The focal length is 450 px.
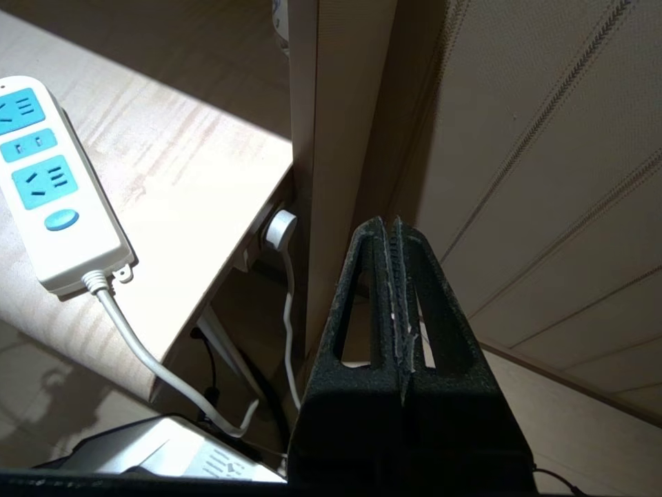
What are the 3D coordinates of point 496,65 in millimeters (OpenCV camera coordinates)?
(181, -198, 482)

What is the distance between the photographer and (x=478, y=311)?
1016mm

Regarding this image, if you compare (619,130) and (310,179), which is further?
(619,130)

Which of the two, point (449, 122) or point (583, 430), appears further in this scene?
point (583, 430)

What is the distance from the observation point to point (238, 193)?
13.73 inches

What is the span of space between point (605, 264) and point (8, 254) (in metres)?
0.73

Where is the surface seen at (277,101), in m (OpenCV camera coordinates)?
(-0.046, -0.127, 0.393)

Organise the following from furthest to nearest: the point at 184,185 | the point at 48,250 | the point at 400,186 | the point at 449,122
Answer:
1. the point at 400,186
2. the point at 449,122
3. the point at 184,185
4. the point at 48,250

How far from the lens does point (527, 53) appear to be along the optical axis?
0.46m

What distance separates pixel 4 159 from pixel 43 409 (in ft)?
3.32

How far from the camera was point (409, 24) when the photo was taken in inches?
19.27

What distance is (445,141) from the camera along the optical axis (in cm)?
61.2

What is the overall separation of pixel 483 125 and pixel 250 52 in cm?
30.4

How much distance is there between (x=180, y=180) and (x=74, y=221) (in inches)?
3.14

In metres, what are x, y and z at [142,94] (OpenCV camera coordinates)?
(-0.159, -0.130, 0.385)

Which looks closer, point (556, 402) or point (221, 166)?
point (221, 166)

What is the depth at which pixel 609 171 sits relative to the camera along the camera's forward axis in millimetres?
527

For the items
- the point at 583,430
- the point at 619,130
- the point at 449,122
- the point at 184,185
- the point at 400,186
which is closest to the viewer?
the point at 184,185

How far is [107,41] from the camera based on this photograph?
1.361 ft

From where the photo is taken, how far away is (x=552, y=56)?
1.460 feet

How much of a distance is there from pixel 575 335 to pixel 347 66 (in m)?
0.81

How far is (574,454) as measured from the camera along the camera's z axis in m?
1.03

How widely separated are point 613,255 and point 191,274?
0.61 m
